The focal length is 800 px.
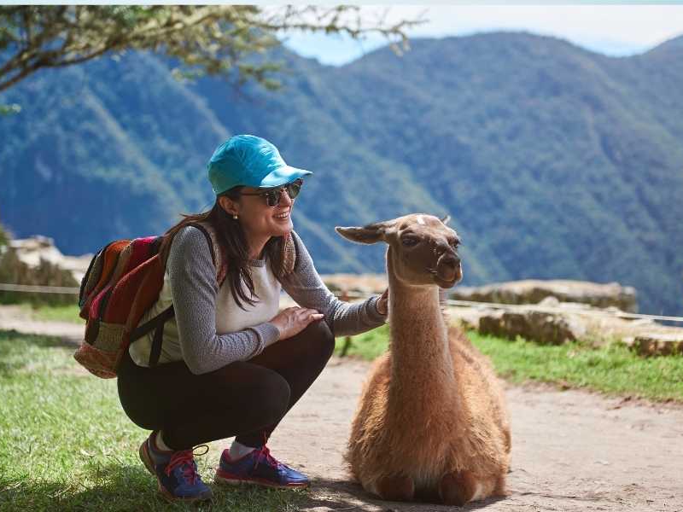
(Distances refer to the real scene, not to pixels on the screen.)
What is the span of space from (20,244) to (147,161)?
47249 millimetres

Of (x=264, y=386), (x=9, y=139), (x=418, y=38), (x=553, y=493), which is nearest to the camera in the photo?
(x=264, y=386)

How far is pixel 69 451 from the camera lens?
4.18m

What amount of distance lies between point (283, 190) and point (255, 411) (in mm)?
877

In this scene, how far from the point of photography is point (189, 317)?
2.94 meters

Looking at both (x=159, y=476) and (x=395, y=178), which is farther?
(x=395, y=178)

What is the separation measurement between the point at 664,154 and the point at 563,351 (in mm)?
60502

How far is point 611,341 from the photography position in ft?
24.6

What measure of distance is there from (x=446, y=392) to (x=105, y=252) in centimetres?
156

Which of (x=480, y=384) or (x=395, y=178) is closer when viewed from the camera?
(x=480, y=384)

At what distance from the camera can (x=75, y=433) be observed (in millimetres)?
4634

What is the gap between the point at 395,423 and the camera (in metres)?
3.47

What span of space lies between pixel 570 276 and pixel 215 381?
6168cm

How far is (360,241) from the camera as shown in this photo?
3.58m

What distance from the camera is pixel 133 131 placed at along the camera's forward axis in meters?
64.7

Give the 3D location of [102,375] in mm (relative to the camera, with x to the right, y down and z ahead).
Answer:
(-1042, 518, 3498)

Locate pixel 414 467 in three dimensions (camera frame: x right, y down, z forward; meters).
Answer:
(0.31, 0.91, 3.44)

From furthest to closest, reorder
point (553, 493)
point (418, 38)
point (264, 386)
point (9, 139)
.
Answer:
point (418, 38)
point (9, 139)
point (553, 493)
point (264, 386)

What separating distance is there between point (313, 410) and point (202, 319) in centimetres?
316

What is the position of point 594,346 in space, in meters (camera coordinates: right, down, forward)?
(2.39, 0.86, 7.54)

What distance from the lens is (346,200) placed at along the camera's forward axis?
212 feet

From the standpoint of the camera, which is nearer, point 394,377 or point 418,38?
point 394,377

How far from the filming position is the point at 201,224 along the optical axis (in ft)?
10.1
